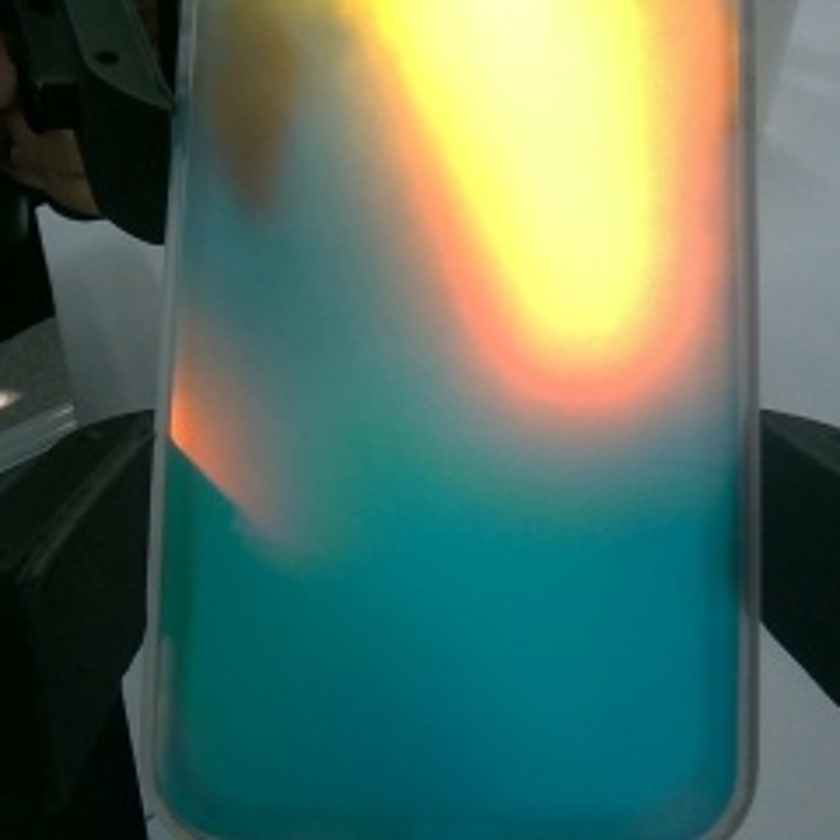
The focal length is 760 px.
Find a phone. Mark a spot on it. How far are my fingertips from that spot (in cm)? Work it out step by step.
Where the fingertips would meet: at (440, 463), depth ~ 11.2 cm
Phone: at (463, 435), depth ~ 8.2 cm
Ahead = object depth - fingertip depth = 8.2 - 11.2 = -3.0 cm
Right of the fingertips ~ 0.0 cm
Down from the fingertips ~ -0.5 cm
Total distance = sqrt(ahead**2 + right**2 + down**2) = sqrt((-3.0)**2 + 0.0**2 + (-0.5)**2) = 3.0 cm
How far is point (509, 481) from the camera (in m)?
0.081
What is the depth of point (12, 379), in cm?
154.5
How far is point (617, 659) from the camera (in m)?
0.079
